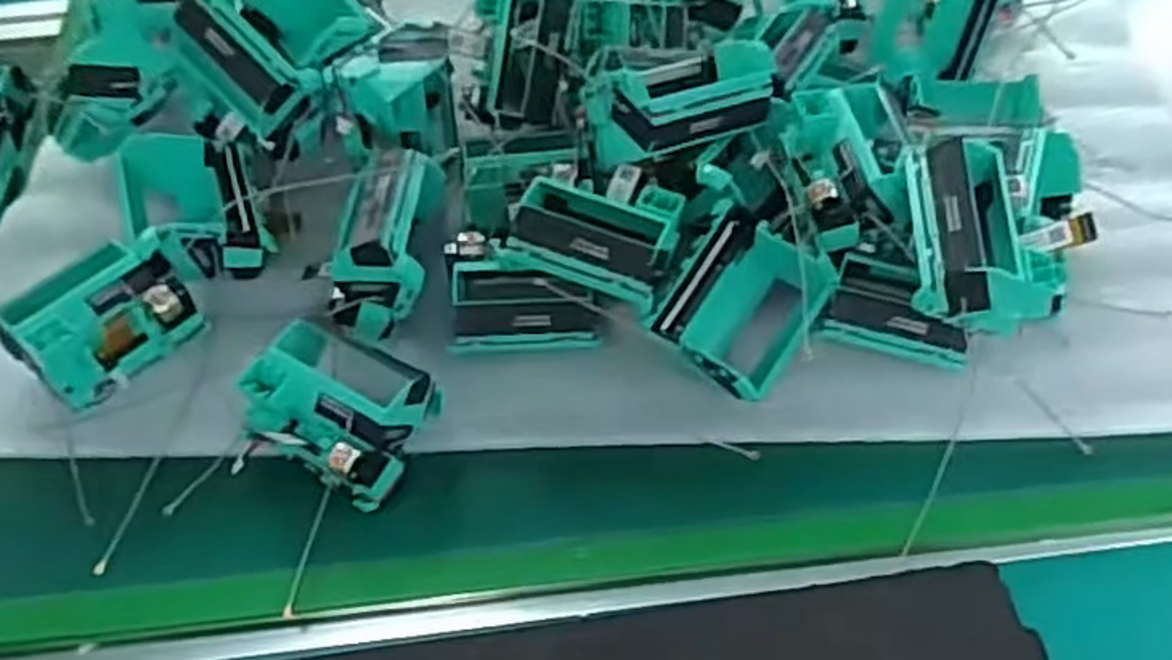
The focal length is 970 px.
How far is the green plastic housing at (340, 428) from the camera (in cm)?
41.1
